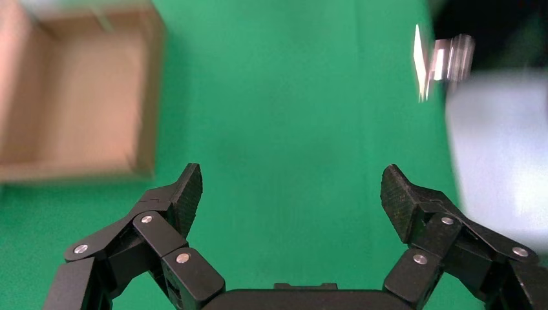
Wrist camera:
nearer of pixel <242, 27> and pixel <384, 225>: pixel <384, 225>
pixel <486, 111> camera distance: 41.6 cm
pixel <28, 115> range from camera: 36.1 cm
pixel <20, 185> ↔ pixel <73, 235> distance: 10.1 cm
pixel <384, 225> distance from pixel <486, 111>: 26.3 cm
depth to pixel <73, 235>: 32.0 cm
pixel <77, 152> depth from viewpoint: 35.3 cm
